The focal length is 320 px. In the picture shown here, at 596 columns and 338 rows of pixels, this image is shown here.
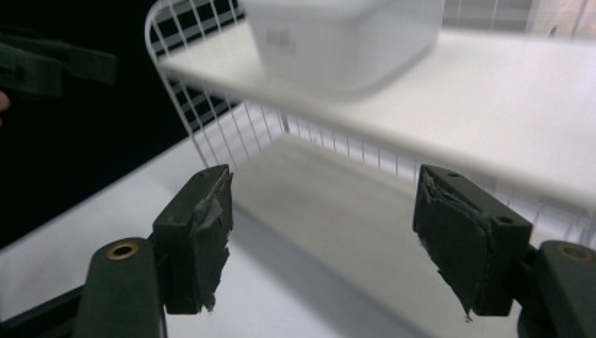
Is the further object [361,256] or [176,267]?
[361,256]

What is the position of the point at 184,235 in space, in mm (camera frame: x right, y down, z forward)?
(-25, 15, 69)

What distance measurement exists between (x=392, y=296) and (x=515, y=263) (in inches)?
9.70

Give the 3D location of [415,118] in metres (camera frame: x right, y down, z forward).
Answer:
(0.074, -0.032, 0.199)

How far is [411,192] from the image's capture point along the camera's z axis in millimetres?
374

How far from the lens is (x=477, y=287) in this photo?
0.073 metres

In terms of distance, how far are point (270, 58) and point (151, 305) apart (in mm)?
236

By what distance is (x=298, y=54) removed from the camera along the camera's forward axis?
0.235 meters

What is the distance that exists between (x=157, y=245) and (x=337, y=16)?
17.7 centimetres

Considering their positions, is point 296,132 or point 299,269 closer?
point 299,269

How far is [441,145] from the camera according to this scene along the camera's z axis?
0.581 ft

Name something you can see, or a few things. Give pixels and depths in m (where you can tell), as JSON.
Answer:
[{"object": "box", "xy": [345, 39], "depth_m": 0.205}, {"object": "shelf", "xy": [512, 97]}]

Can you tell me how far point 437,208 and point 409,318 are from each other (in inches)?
9.16

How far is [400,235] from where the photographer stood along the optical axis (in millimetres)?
334

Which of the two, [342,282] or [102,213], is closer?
[342,282]

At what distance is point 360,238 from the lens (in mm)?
343

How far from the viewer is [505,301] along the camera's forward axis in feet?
0.238

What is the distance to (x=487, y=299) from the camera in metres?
0.072
